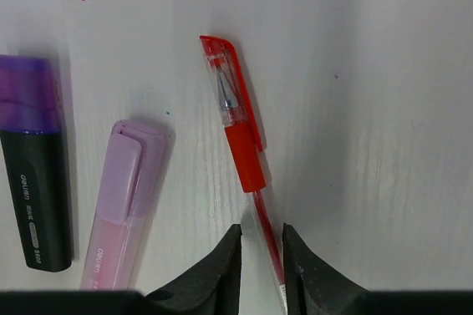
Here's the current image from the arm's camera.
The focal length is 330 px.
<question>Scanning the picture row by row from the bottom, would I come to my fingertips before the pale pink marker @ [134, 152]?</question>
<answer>yes</answer>
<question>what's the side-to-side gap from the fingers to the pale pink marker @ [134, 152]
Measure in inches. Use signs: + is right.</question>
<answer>-2.1</answer>
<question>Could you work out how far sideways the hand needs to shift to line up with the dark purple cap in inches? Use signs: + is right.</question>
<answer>-4.0</answer>
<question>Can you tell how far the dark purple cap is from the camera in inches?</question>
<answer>5.5</answer>
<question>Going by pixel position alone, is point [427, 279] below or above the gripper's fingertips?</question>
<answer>below</answer>
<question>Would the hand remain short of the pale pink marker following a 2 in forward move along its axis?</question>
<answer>no</answer>
